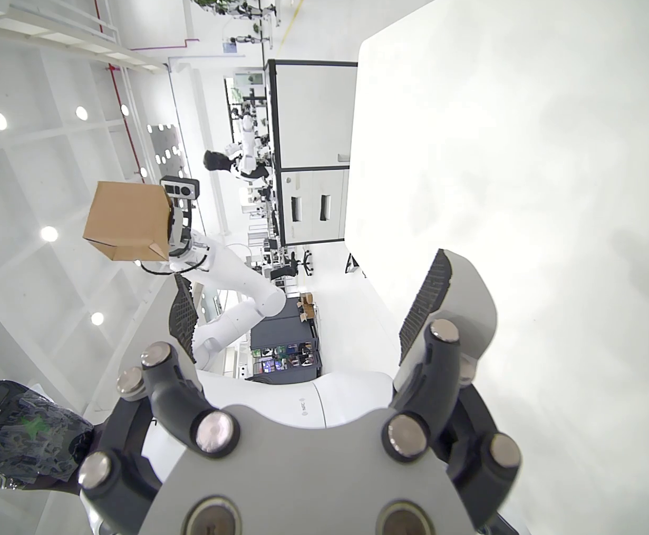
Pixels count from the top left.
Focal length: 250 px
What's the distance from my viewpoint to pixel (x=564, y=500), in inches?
about 10 inches

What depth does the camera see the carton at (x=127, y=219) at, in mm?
about 293 millimetres

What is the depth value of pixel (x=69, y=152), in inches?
about 157 inches

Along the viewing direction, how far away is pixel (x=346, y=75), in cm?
about 86 centimetres

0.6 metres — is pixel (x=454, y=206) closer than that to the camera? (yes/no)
yes

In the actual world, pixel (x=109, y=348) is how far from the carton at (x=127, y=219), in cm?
about 593 centimetres

